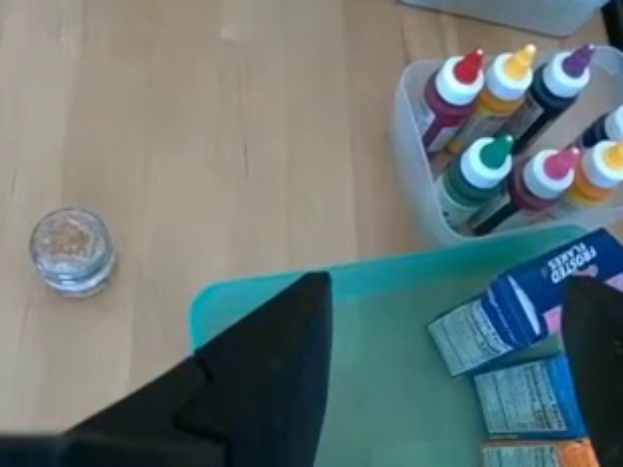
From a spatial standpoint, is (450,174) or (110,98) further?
(110,98)

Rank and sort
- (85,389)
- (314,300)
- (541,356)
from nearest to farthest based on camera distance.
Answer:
(314,300), (541,356), (85,389)

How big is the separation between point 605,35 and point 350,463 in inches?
16.29

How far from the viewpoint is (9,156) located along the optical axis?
43.2cm

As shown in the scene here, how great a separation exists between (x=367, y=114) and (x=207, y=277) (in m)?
0.166

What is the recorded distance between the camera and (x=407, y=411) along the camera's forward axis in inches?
16.47

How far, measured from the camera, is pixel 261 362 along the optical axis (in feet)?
0.249

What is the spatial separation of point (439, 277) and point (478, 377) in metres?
0.068

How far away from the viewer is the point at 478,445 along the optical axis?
417 millimetres

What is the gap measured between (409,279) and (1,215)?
253 millimetres

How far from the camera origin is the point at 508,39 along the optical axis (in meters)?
0.527

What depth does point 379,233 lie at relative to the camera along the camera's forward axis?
453 mm

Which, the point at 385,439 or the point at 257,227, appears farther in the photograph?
the point at 257,227

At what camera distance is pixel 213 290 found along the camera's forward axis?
36.3cm

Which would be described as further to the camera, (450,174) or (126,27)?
(126,27)

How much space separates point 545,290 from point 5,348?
11.78 inches

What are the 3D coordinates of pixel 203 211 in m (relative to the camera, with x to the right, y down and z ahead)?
(-0.069, -0.015, 0.440)

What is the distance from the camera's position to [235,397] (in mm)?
68

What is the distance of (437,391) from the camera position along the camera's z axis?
0.425 m

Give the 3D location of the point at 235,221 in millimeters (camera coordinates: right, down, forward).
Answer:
(-48, -8, 441)

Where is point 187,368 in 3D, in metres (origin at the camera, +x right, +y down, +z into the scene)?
(-0.013, 0.015, 0.075)

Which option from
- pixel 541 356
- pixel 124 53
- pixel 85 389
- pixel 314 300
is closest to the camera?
pixel 314 300

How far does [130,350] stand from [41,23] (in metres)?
0.234
